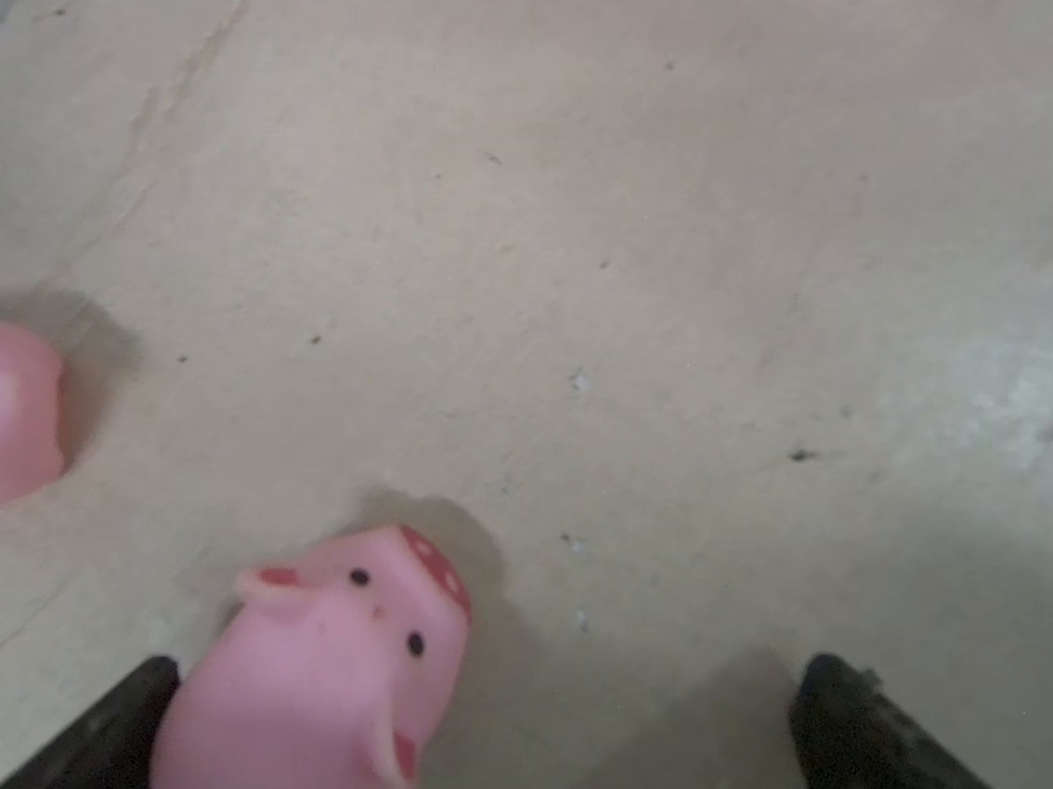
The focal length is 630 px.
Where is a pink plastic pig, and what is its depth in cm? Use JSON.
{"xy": [307, 710], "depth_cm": 7.9}
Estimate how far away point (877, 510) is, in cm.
10.3
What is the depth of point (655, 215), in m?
0.12
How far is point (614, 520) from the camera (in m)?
0.10
